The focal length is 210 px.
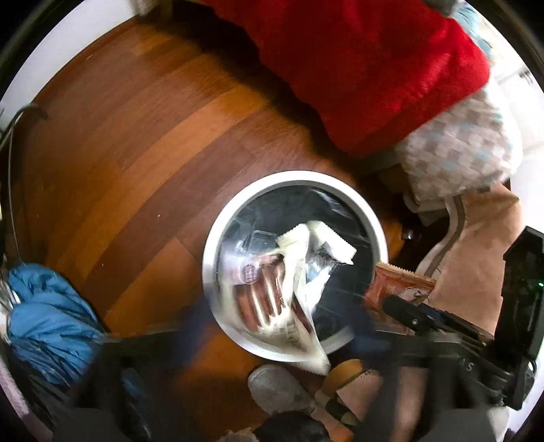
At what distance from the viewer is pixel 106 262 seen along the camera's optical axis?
1.406ft

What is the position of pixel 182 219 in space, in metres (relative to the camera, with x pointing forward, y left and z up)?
(0.490, 0.233, 0.026)

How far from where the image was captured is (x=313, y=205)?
319mm

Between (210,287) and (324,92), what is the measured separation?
505 mm

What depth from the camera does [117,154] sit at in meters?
0.460

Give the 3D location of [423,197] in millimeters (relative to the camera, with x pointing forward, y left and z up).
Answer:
(429, -379, 84)

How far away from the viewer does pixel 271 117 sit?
0.570m

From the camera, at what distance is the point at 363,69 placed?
1.029ft

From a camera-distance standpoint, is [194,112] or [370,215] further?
[194,112]

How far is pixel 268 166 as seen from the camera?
552 mm

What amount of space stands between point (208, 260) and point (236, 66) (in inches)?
27.84

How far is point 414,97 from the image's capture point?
0.913 feet

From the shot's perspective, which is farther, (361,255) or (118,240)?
(118,240)

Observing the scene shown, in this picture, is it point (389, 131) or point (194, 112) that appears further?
point (194, 112)

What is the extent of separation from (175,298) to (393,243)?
674 millimetres

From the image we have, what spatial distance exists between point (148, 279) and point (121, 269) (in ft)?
0.281

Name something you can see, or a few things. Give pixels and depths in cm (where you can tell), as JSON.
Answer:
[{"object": "round white-rimmed bin", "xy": [238, 218]}, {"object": "red blanket", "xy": [357, 68], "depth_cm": 32.0}]

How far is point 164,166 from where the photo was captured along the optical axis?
19.33 inches
